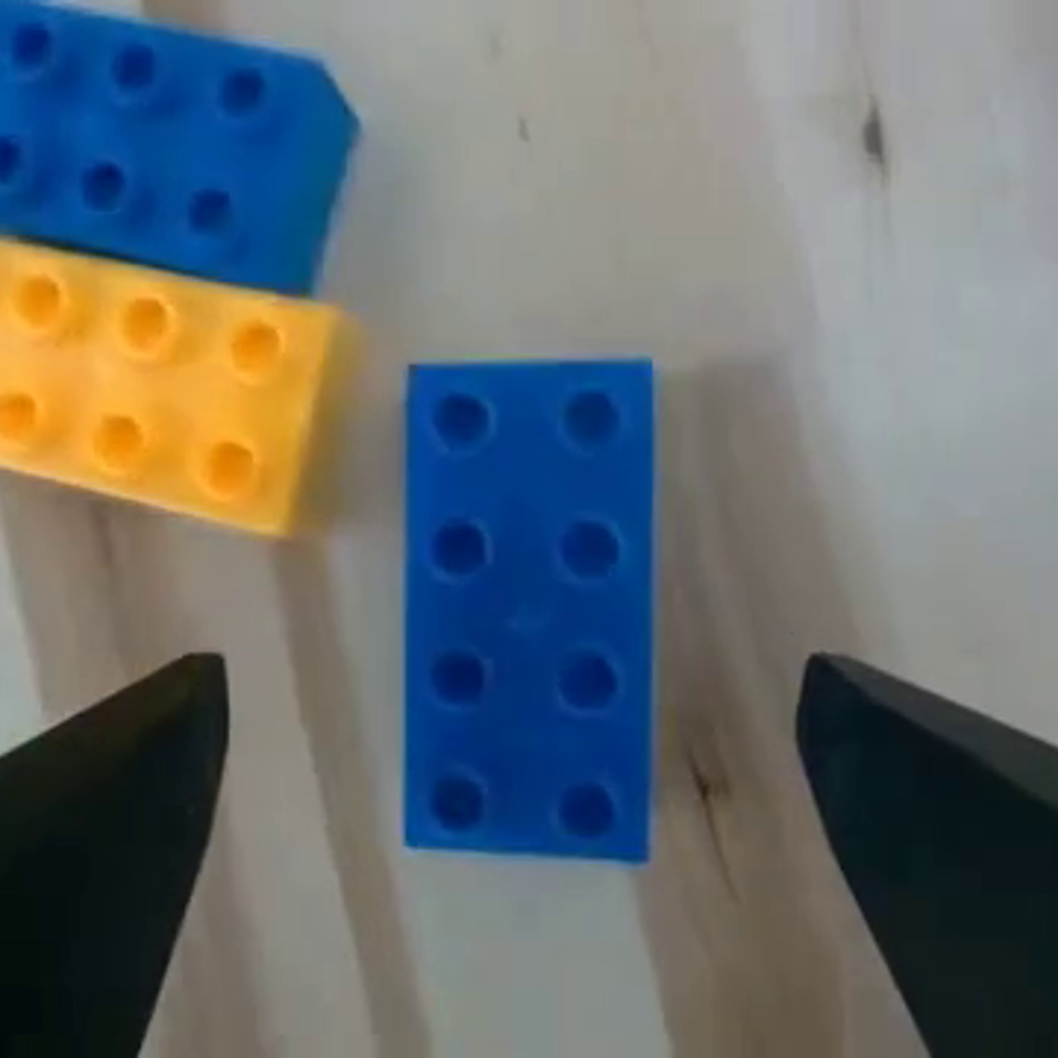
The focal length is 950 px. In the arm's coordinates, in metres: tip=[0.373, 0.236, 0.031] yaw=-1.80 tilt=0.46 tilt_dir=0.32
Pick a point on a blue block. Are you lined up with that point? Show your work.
Blue block: pixel (527, 606)
Where the gripper would land: (527, 690)
Offset right in the image ~ 0.000 m
Offset up in the image ~ 0.010 m
Image right, in the arm's axes = (cos(yaw), sin(yaw)) = (cos(-1.80), sin(-1.80)) = (-0.227, -0.974)
Image up, in the arm's axes = (-sin(yaw), cos(yaw)) = (0.974, -0.227)
Move = offset right * image right + offset up * image up = 0.000 * (-0.227, -0.974) + 0.010 * (0.974, -0.227) = (0.010, -0.002) m
Goal = tip + move = (0.373, 0.236) + (0.010, -0.002) = (0.383, 0.234) m
Length of the move = sqrt(0.010**2 + (-0.002)**2) = 0.010 m
Lined up (within 0.02 m)? 0.010 < 0.02, so yes
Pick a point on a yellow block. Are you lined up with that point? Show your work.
Yellow block: pixel (113, 383)
Where the gripper would land: (527, 690)
Offset right in the image ~ -0.054 m
Offset up in the image ~ 0.039 m
Image right, in the arm's axes = (cos(yaw), sin(yaw)) = (cos(-1.80), sin(-1.80)) = (-0.227, -0.974)
Image up, in the arm's axes = (-sin(yaw), cos(yaw)) = (0.974, -0.227)
Move = offset right * image right + offset up * image up = -0.054 * (-0.227, -0.974) + 0.039 * (0.974, -0.227) = (0.050, 0.044) m
Goal = tip + move = (0.373, 0.236) + (0.050, 0.044) = (0.423, 0.280) m
Length of the move = sqrt(0.050**2 + 0.044**2) = 0.067 m
Lined up (within 0.02 m)? 0.067 >= 0.02, so no
